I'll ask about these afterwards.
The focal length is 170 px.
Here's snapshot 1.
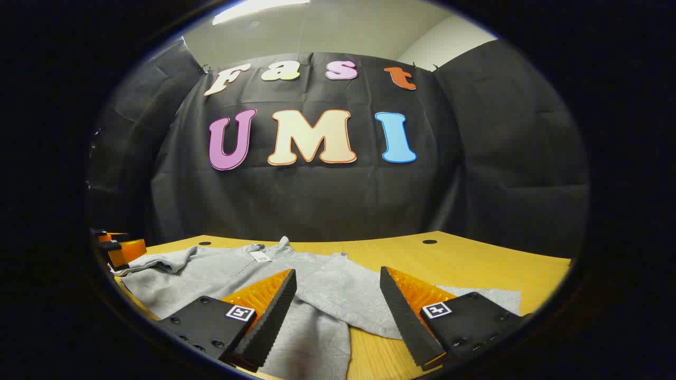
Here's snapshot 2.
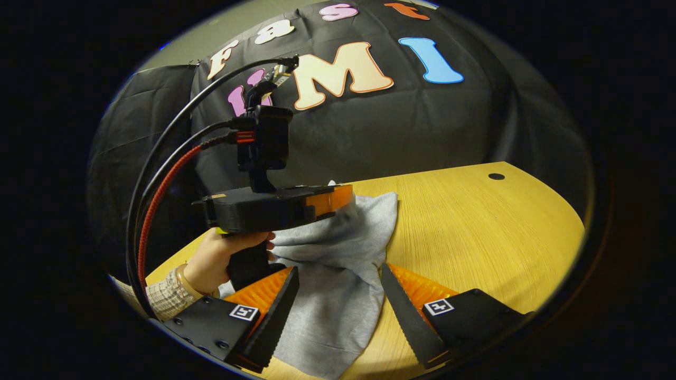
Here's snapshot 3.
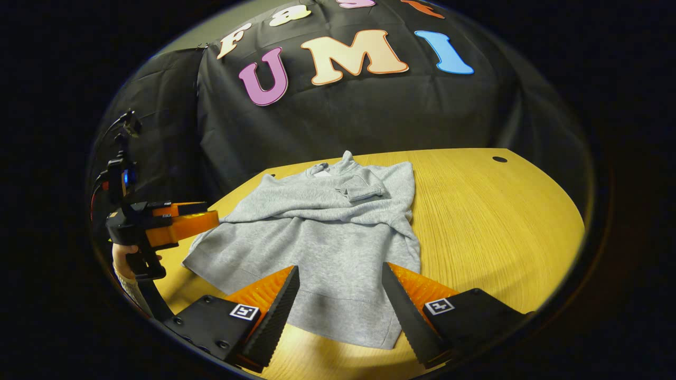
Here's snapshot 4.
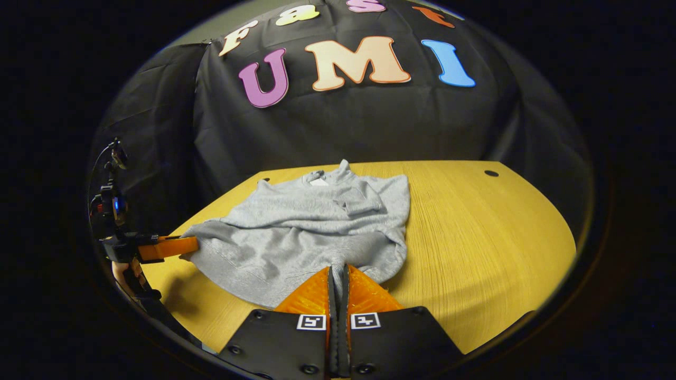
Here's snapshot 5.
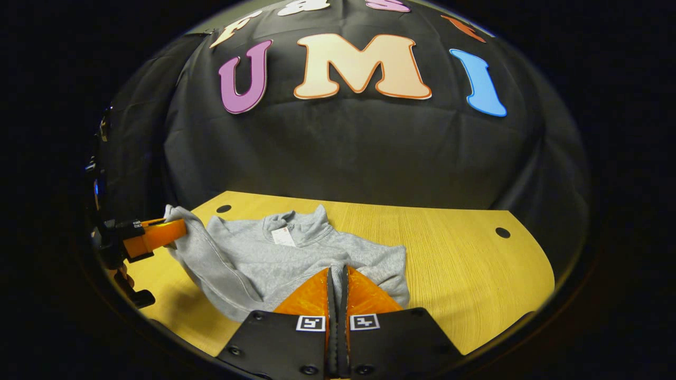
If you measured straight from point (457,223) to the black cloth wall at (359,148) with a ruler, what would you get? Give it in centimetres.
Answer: 35.1
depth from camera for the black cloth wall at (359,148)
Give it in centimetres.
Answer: 43.2
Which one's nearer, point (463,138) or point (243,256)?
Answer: point (243,256)
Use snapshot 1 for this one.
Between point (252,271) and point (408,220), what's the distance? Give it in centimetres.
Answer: 62.0
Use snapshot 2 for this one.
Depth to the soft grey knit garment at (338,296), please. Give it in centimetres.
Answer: 17.3
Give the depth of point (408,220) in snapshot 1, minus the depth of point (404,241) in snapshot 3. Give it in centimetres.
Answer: 46.7
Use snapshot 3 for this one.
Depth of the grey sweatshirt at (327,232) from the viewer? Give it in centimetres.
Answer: 27.1
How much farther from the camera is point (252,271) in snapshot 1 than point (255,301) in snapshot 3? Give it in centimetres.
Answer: 23.3
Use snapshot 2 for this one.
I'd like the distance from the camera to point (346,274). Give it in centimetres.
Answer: 20.8
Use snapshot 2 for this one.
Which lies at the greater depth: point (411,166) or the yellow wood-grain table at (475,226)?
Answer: point (411,166)
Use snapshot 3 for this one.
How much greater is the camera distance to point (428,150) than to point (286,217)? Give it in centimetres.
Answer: 19.7
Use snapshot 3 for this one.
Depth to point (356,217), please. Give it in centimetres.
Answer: 28.4
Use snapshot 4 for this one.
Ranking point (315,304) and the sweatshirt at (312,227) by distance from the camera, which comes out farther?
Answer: sweatshirt at (312,227)
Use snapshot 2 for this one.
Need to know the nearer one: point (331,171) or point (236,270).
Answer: point (236,270)
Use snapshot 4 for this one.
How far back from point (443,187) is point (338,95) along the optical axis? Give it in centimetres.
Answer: 14.9
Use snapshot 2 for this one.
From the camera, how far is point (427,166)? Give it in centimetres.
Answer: 52.7
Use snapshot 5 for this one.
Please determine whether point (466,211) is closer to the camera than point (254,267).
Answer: no
